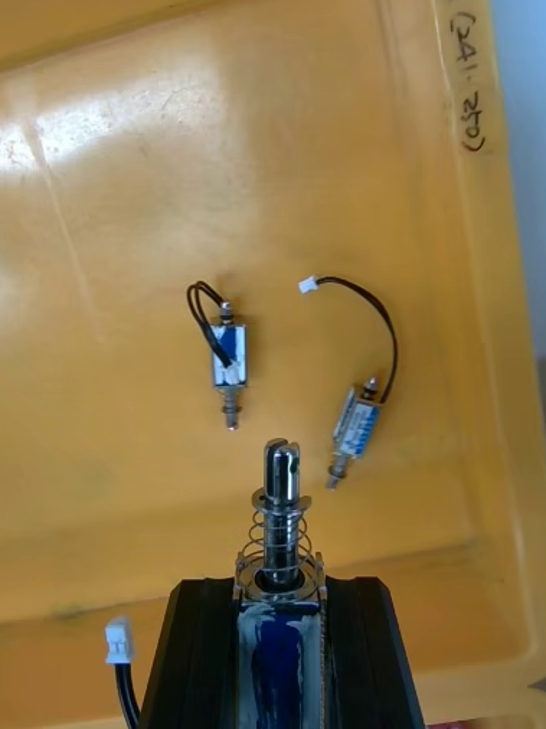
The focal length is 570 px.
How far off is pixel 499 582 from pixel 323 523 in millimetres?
86

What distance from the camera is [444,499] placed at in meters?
0.285

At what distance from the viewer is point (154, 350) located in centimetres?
26.6

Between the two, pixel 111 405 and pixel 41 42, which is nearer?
pixel 41 42

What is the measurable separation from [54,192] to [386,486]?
0.207 meters

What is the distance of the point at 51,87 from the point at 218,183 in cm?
7.9

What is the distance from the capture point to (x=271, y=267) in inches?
9.74

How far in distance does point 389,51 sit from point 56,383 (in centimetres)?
20.9

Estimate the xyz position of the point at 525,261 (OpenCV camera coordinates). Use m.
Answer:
(0.110, -0.045, 0.241)

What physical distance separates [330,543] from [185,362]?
12.2 cm

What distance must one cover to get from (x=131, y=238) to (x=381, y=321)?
11.6 cm

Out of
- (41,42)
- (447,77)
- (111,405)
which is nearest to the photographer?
(447,77)

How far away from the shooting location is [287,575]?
0.099 metres

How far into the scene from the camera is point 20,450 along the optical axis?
29.1 cm

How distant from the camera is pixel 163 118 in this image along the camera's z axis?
0.228 metres

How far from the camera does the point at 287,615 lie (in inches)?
3.76

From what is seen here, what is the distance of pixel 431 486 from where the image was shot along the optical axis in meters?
0.283

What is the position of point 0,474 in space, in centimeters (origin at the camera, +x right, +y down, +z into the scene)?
(-14.1, 5.7, 29.7)

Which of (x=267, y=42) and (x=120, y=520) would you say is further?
(x=120, y=520)

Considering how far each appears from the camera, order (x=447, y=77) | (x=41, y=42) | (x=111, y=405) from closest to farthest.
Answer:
1. (x=447, y=77)
2. (x=41, y=42)
3. (x=111, y=405)

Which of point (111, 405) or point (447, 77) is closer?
point (447, 77)

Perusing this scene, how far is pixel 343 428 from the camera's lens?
26.0 cm

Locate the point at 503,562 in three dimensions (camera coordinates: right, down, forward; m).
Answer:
(0.097, 0.083, 0.241)
